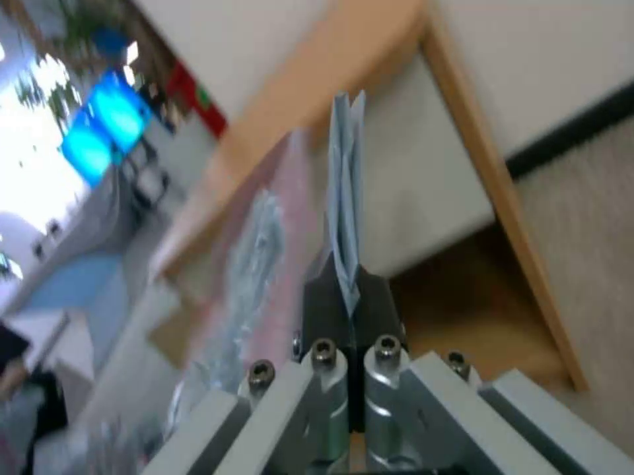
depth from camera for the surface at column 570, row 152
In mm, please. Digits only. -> 625
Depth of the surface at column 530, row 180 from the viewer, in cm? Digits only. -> 66
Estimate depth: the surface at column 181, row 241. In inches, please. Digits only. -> 17
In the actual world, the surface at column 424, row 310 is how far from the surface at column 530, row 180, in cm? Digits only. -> 32
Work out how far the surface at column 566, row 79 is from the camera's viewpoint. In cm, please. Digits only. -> 56
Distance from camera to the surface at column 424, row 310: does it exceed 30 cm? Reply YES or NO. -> YES.
